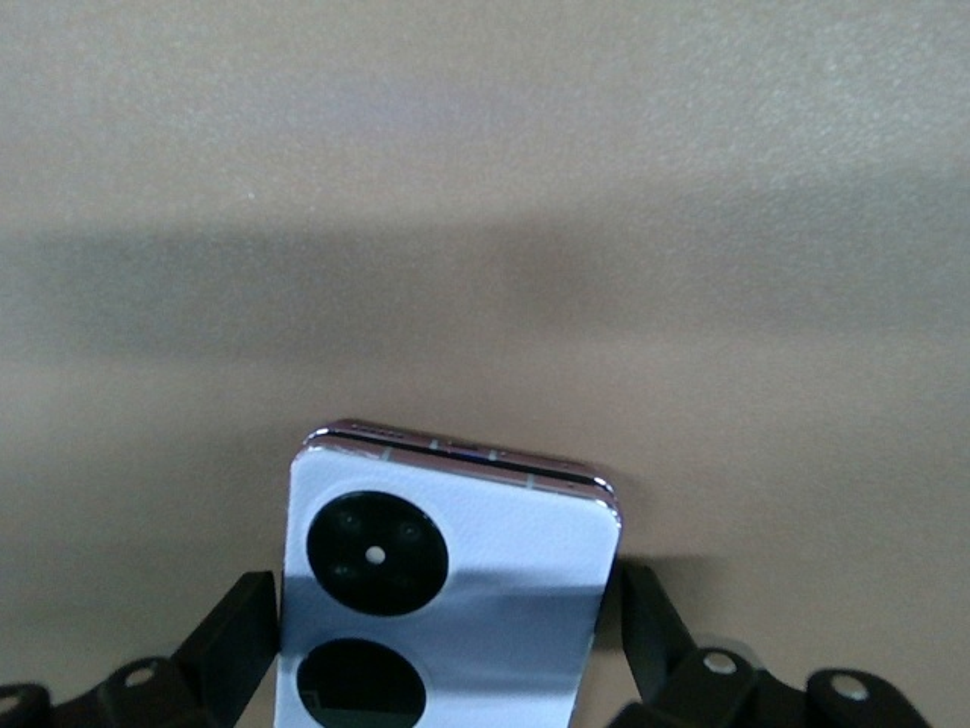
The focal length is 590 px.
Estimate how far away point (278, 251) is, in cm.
13.3
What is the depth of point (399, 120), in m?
0.123
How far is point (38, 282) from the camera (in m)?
0.140
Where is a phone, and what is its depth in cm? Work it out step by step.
Location: (446, 567)
Opposite edges: (284, 571), (600, 596)
Size in pixels = √((600 - 284)² + (596 - 571)²) = 317 px
True size ≈ 7.2 cm
Depth = focal length × true size / size in pixels = 590 × 7.2 / 317 = 13.4 cm
